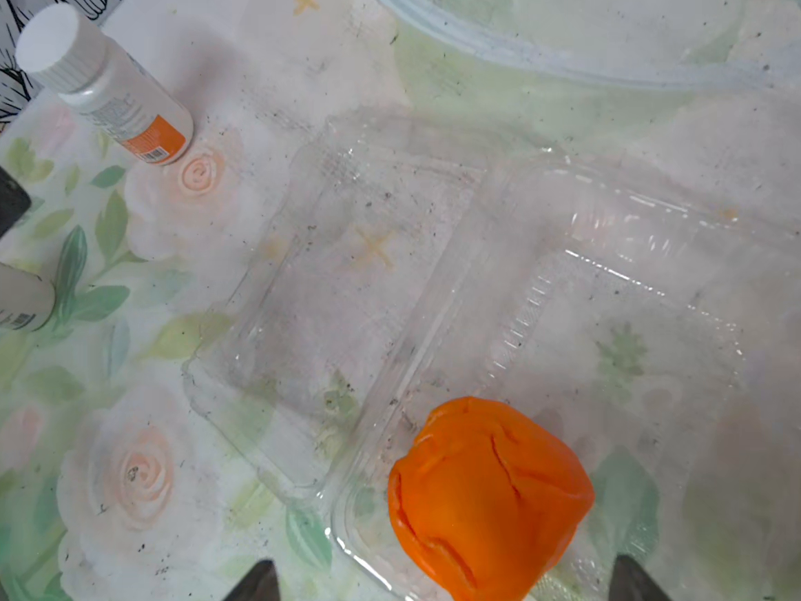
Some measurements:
lateral move to align with the bottle @ (x=69, y=56): Left: 0.188 meters.
forward TCP travel left to the bottle @ (x=69, y=56): 0.196 meters.
wrist image vertical delta from the gripper axis to the bottle @ (x=69, y=56): Up: 0.092 meters.
